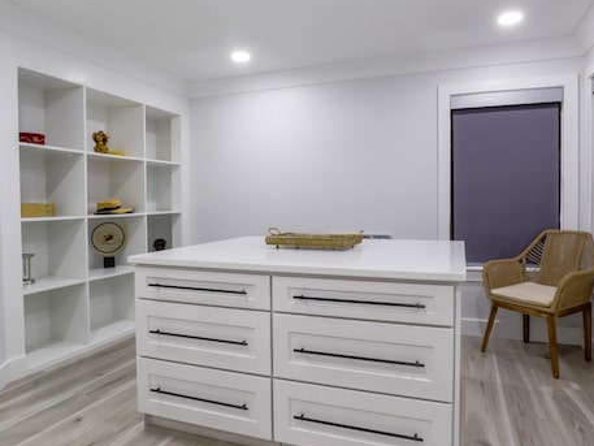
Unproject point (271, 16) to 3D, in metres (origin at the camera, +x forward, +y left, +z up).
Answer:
(2.73, 0.17, 1.37)

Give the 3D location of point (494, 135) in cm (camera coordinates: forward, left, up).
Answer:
(333, -159, 70)

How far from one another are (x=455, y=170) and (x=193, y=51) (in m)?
2.37

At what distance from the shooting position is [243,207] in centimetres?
416

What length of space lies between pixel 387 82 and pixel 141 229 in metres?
2.52

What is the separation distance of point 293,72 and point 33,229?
250cm

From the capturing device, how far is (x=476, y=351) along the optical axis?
3.08 m

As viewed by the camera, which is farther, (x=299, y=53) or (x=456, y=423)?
(x=299, y=53)

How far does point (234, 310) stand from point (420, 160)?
232cm

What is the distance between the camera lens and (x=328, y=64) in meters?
3.69

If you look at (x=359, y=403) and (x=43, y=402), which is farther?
(x=43, y=402)

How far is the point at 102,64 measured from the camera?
323 cm

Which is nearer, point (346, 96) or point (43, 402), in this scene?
point (43, 402)

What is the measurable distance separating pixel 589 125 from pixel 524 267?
3.69ft

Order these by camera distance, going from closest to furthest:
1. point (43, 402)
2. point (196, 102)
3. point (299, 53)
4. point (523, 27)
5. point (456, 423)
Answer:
point (456, 423) < point (43, 402) < point (523, 27) < point (299, 53) < point (196, 102)

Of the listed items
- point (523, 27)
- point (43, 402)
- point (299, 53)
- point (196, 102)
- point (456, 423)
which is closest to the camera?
point (456, 423)

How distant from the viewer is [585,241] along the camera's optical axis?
292 cm

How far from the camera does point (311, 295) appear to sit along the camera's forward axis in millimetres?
1671

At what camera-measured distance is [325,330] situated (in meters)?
1.65

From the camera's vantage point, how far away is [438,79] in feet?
11.2

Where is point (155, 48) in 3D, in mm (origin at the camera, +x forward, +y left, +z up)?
(3321, 1133, 1395)

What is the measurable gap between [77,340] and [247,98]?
2.55 m

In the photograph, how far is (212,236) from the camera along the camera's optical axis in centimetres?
432
